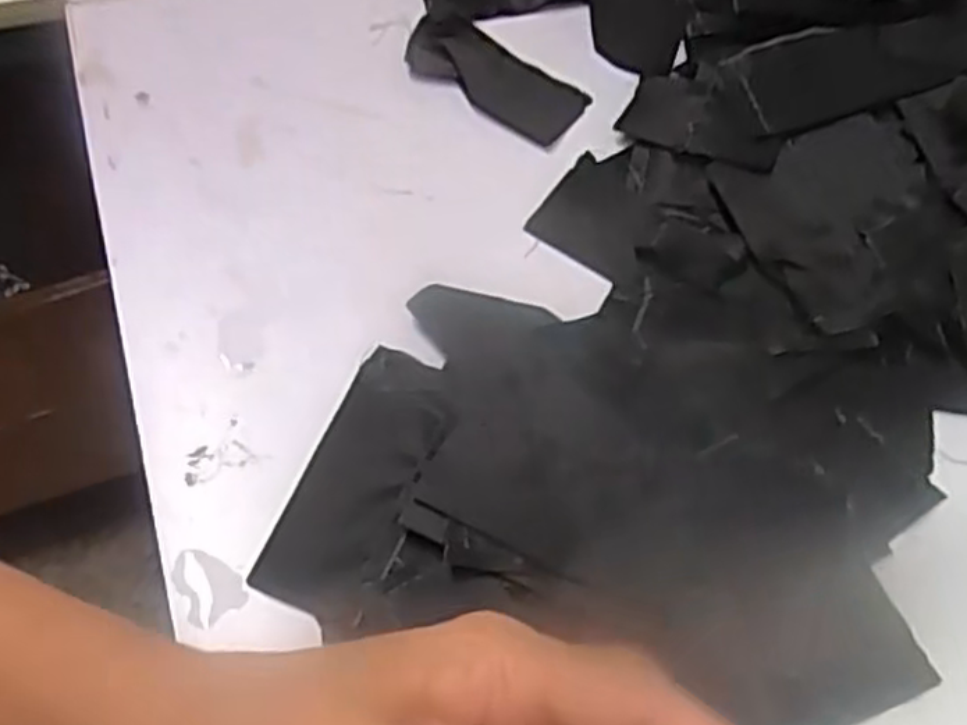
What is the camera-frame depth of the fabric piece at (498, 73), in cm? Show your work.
Edges: (411, 33), (574, 126)
True span across the view ≈ 11.3 cm
Apparent span = √((574 - 411)² + (126 - 33)²) = 188 px
Focal length ≈ 950 px
Depth = focal length · true span / apparent span = 950 · 11.3 / 188 = 57.1 cm
